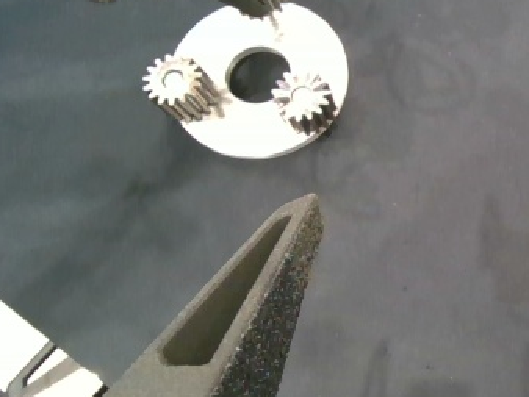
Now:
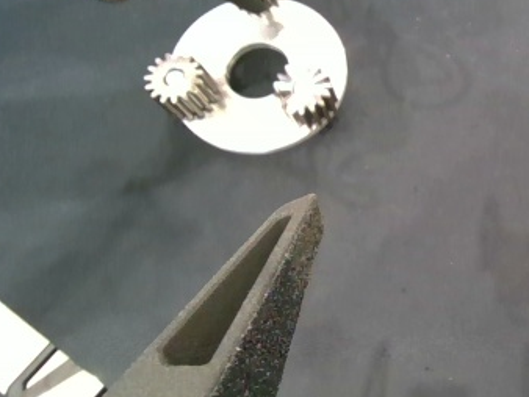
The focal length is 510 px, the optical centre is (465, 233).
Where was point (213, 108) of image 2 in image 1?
[211, 111]
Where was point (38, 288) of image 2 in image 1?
[38, 286]
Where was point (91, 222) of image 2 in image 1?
[91, 220]
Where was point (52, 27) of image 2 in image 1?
[51, 24]
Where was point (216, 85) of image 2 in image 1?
[215, 87]
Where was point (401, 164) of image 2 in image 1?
[402, 163]
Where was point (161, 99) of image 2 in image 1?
[159, 100]
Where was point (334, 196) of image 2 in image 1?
[334, 194]
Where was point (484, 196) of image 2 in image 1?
[485, 194]
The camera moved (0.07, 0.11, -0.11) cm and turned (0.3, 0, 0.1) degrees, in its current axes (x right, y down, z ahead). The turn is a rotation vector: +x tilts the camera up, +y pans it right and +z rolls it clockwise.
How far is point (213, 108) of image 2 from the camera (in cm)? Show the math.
Match in image 1: (211, 111)
Lens distortion: small
Corrected for the turn = (211, 111) rotated by (-0.3, 0, -0.1) degrees = (211, 114)
Shift in y = 114 - 108 = 6 px, too small to triangulate
Depth: about 38.7 cm
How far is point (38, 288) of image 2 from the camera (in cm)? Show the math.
Match in image 1: (38, 286)
Lens distortion: small
Corrected for the turn = (38, 286) rotated by (-0.3, 0, -0.1) degrees = (38, 289)
Shift in y = 289 - 288 = 1 px, too small to triangulate
Depth: about 35.7 cm
